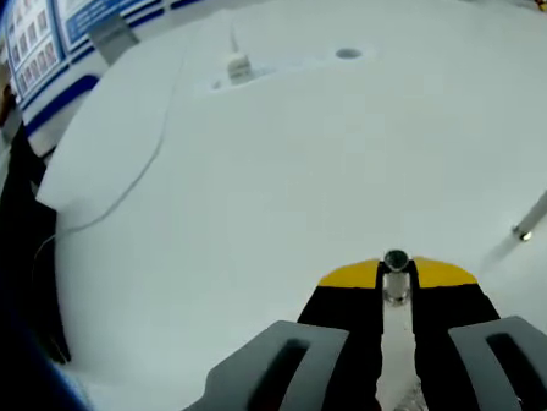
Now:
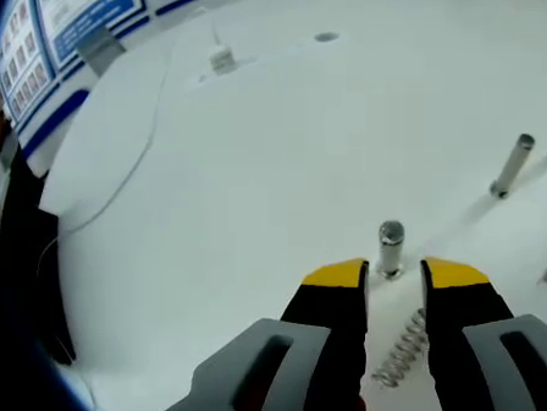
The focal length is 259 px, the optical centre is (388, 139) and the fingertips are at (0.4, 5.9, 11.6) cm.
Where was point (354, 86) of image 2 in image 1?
[377, 109]
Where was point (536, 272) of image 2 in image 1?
out of view
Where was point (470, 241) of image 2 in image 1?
[491, 279]
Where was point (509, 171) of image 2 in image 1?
[534, 216]
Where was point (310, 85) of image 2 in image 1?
[331, 103]
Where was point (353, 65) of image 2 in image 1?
[375, 85]
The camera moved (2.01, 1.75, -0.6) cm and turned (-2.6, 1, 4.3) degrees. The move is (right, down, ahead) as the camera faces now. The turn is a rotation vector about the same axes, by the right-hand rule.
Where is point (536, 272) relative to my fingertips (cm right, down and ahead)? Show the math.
In image 1: out of view, so can't triangulate
Depth by eye ≈ 14.0 cm
Right of the camera ≈ 10.2 cm
Down from the camera ≈ 9.1 cm
From the fingertips = (right, down, depth) - fingertips = (10.2, 9.1, 14.0) - (0.4, 5.9, 11.6) = (9.8, 3.2, 2.4) cm
Between the fingers? no
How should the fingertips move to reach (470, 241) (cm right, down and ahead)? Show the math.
In image 1: (491, 279)
Lens distortion: too large to triangulate
Depth by eye ≈ 16.1 cm
Right of the camera ≈ 5.6 cm
Down from the camera ≈ 7.0 cm
From the fingertips = (right, down, depth) - fingertips = (5.6, 7.0, 16.1) - (0.4, 5.9, 11.6) = (5.2, 1.1, 4.5) cm
Between the fingers? no
